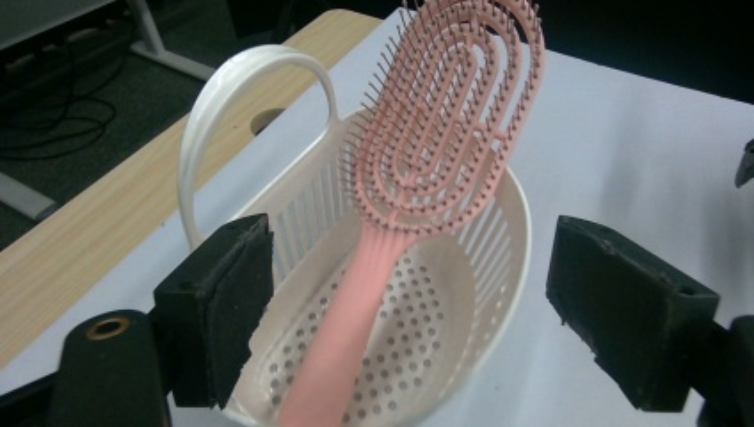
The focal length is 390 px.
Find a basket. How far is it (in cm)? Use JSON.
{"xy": [456, 281], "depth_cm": 23.0}
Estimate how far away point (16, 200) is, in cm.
108.2
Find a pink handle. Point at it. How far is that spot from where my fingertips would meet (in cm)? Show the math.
Where the fingertips would meet: at (410, 239), depth ≈ 11.4 cm
Pink handle: at (344, 315), depth ≈ 16.8 cm
Forward = object depth − fingertip depth = 16.8 − 11.4 = 5.4 cm
Right of the fingertips ≈ -2.4 cm
Down from the fingertips ≈ 3.7 cm
Straight-line distance = √(forward² + right² + down²) = √(5.4² + (-2.4)² + 3.7²) = 7.0 cm
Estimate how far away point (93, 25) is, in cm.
164.9
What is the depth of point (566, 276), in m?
0.091
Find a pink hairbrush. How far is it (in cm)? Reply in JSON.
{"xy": [436, 132], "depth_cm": 16.4}
